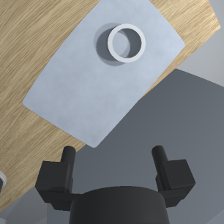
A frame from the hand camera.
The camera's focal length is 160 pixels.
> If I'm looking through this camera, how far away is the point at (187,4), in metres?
The point at (187,4) sits about 0.377m away.
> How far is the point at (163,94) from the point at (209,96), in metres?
It comes to 0.327m.
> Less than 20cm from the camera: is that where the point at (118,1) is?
no
